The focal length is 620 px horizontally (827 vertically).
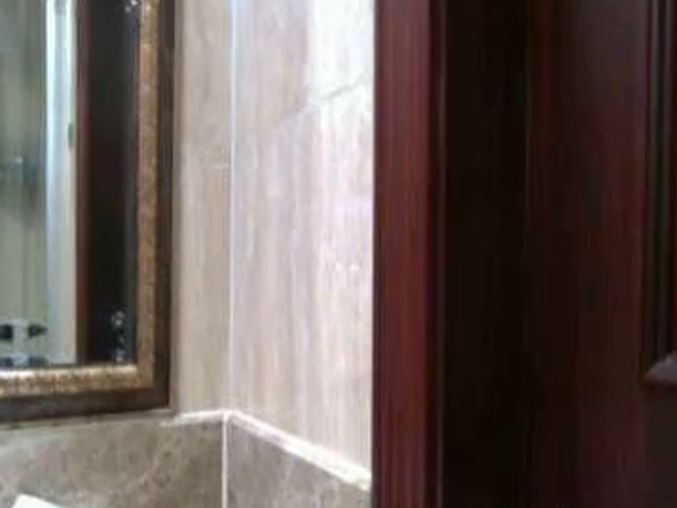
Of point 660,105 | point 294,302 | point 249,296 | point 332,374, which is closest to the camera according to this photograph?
point 660,105

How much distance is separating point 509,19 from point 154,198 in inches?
18.94

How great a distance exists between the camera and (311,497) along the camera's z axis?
2.085 feet

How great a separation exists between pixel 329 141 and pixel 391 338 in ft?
0.723

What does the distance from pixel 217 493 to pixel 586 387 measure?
0.547 meters

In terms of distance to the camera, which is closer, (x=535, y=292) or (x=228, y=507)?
(x=535, y=292)

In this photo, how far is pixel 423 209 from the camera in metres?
0.499

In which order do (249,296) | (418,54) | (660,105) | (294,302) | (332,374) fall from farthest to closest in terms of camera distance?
(249,296), (294,302), (332,374), (418,54), (660,105)

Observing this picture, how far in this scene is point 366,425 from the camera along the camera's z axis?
58.1 centimetres

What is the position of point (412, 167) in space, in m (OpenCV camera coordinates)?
(0.062, -0.053, 0.512)

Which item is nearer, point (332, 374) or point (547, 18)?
point (547, 18)

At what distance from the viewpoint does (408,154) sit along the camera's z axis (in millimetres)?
514

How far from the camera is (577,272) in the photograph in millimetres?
494

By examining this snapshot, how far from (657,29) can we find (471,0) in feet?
0.477

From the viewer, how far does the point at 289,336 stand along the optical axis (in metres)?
0.731

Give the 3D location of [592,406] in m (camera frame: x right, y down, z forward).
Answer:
(0.203, 0.091, 0.473)

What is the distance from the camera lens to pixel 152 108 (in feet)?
2.673

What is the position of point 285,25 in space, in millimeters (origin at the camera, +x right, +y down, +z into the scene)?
(-63, -209, 781)

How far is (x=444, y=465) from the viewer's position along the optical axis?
49.1 cm

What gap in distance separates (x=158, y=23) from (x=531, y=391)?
57.8cm

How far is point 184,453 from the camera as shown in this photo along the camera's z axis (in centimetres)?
82.8

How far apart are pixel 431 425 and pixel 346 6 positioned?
354mm

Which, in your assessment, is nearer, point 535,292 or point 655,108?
point 655,108
